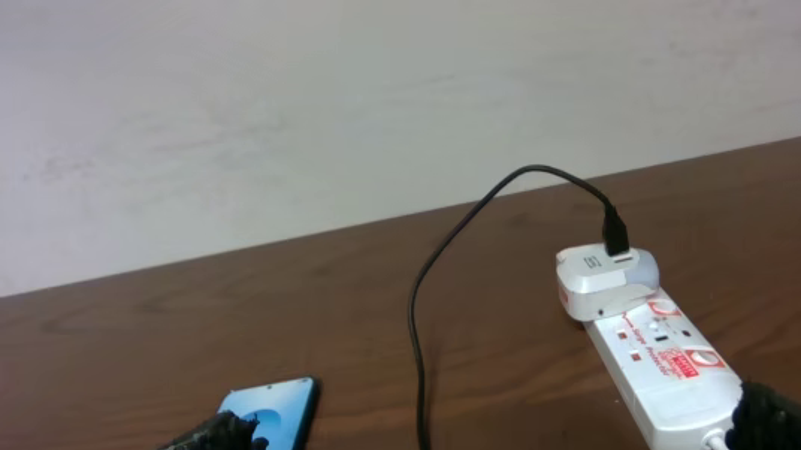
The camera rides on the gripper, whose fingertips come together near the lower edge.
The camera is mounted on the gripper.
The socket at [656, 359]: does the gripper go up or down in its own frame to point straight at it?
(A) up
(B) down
B
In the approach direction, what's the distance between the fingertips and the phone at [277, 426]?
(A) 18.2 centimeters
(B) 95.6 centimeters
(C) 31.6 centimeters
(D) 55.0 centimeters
A
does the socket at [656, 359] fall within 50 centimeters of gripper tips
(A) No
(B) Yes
B
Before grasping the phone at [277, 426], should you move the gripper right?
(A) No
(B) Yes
A
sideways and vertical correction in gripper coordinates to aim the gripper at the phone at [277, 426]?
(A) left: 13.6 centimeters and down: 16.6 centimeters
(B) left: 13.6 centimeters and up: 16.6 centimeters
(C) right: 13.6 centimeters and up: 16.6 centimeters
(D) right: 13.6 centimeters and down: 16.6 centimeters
A
